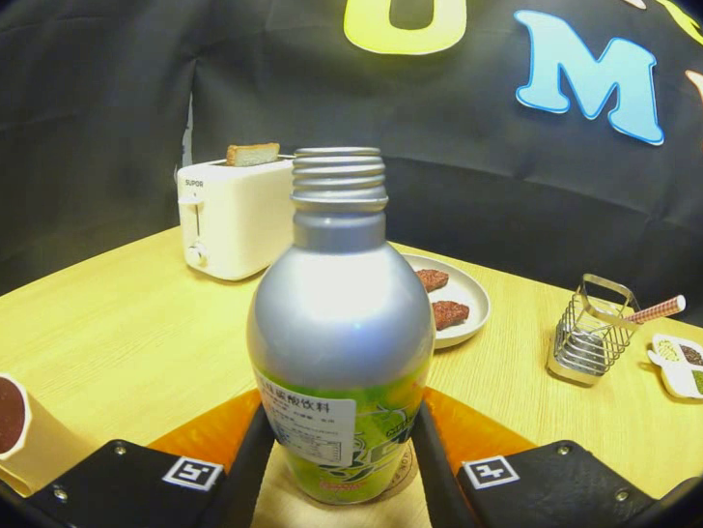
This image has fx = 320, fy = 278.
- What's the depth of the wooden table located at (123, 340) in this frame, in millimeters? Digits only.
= 276
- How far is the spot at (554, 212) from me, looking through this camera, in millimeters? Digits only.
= 512
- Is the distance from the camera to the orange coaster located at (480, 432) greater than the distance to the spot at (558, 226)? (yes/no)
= No
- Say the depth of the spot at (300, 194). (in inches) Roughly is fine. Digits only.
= 3
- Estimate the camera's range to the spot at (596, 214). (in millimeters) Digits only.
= 467
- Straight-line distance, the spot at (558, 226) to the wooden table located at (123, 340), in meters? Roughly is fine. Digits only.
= 0.72
